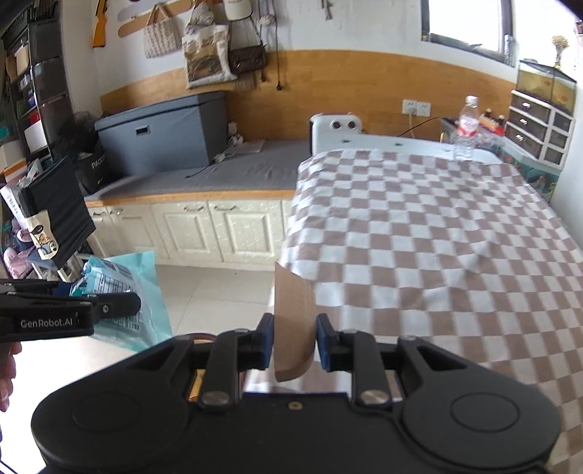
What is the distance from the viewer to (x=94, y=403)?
0.144 ft

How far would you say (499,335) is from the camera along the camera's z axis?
10.63 inches

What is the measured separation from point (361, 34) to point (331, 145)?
878 millimetres

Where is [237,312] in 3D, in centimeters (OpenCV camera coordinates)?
(-28.2, 27.9, 123.4)

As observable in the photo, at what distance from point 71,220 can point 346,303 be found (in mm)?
1408

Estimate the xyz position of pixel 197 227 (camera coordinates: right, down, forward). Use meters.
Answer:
(-0.496, -0.126, 1.274)

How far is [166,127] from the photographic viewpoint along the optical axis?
112.6 centimetres

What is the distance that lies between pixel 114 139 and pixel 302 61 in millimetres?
1126

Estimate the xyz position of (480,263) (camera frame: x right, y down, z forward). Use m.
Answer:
(0.300, 0.016, 0.371)

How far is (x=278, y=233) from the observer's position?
124.9 centimetres

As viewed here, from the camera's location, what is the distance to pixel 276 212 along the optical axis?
3.828 ft

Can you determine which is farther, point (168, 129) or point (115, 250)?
point (115, 250)

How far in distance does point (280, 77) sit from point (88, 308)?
150.0cm

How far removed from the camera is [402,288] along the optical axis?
13.65 inches

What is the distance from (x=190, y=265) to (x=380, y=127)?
1.341 m

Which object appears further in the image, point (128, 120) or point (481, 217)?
point (128, 120)

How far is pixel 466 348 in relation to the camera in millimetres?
266

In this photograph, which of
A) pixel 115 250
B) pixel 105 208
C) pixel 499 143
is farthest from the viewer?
pixel 115 250

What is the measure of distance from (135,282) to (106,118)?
1488 mm

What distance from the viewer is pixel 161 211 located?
4.004ft

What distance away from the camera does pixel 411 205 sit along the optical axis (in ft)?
1.665

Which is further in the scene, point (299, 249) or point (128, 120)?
point (128, 120)

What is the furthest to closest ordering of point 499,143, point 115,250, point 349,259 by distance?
point 115,250
point 499,143
point 349,259
